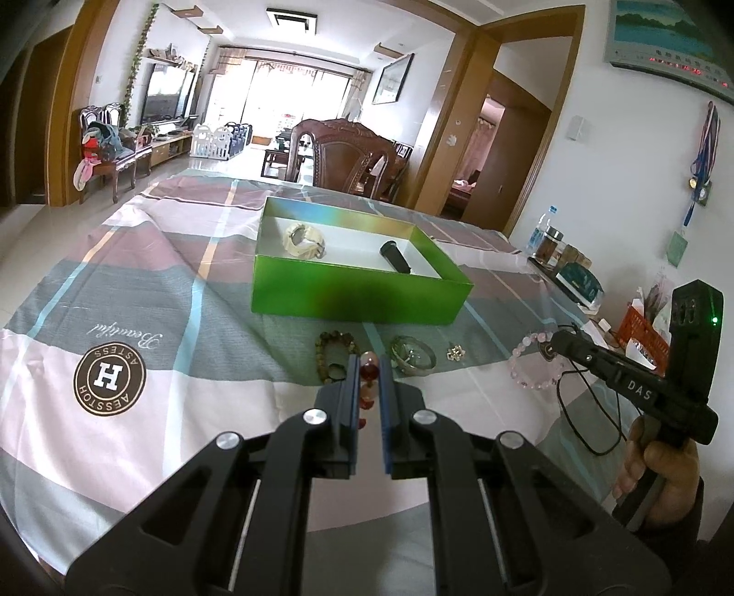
the green box at pixel (358, 300) further from lens than the black watch at pixel (397, 256)
No.
The cream watch at pixel (303, 240) closer than the spot at pixel (484, 140)?
Yes.
What's the camera depth reading for the small brooch at pixel (455, 352) in mm?
349 millimetres.
Figure out whether the spot at pixel (342, 460) or the spot at pixel (323, 278) is nearer the camera.
The spot at pixel (342, 460).
Let me know the depth of the spot at pixel (164, 384). Answer in mm.
182 millimetres.
What's nearer the camera in this picture, the spot at pixel (432, 116) or the spot at pixel (258, 216)?
The spot at pixel (258, 216).
Quick one: depth of the spot at pixel (588, 342) in mm?
174 millimetres.
